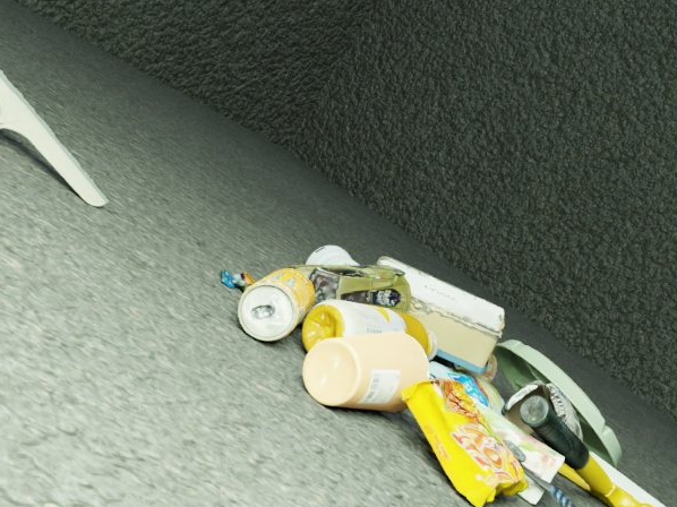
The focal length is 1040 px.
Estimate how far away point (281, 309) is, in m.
1.004
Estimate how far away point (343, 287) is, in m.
1.118
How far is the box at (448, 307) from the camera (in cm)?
122.8
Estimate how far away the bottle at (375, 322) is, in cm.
109.2
